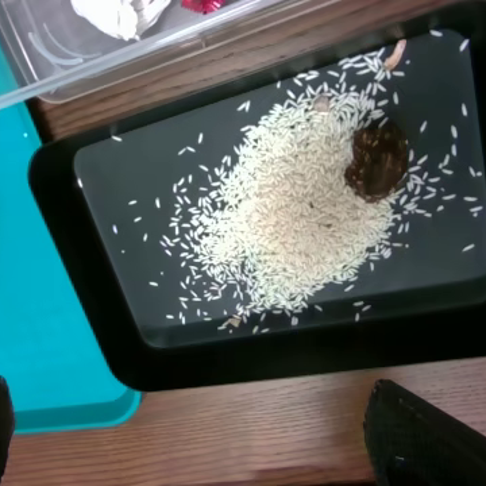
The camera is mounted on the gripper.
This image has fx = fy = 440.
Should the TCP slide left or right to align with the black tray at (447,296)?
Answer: Right.
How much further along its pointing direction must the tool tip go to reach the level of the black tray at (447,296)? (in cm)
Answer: Approximately 16.9 cm.
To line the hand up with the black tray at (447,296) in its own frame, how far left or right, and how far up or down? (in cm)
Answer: 16.6 cm right / 7.7 cm down.
